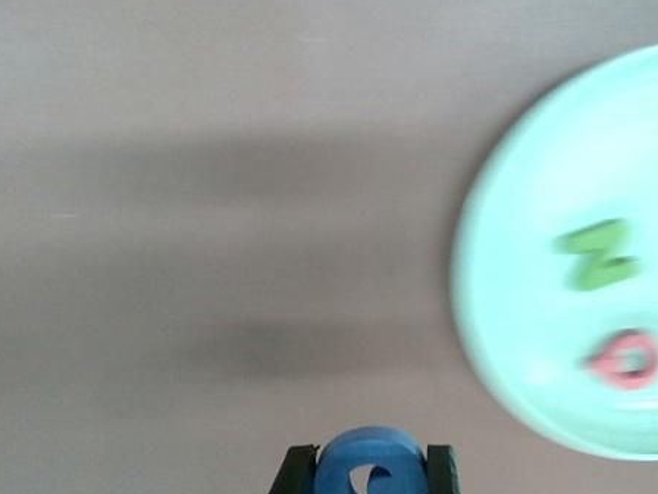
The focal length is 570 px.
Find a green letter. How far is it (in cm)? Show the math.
Pixel: (598, 255)
Edge pixels: (588, 227), (608, 284)
Size in pixels = √((608 − 588)² + (284 − 227)²) = 60 px
Actual size ≈ 3.0 cm
Distance = focal length × actual size / size in pixels = 570 × 3.0 / 60 = 28.5 cm
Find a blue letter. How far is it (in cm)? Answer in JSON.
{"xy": [370, 482], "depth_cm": 14.8}
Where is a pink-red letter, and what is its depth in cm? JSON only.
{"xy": [624, 358], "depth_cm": 28.8}
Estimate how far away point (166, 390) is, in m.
0.302
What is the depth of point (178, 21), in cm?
24.6
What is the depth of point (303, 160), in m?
0.265
